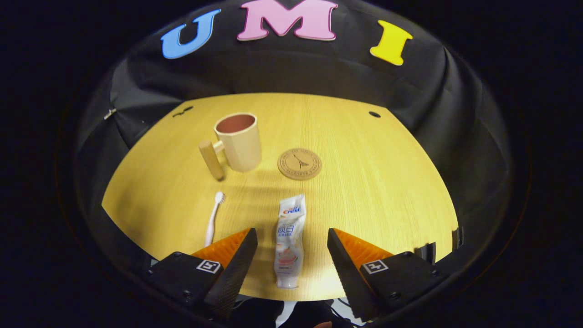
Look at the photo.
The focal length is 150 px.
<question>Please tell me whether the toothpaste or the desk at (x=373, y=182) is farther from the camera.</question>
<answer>The desk.</answer>
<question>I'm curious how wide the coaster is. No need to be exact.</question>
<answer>0.09 m.</answer>
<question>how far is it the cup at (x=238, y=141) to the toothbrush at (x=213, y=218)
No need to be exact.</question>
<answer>0.15 m.</answer>
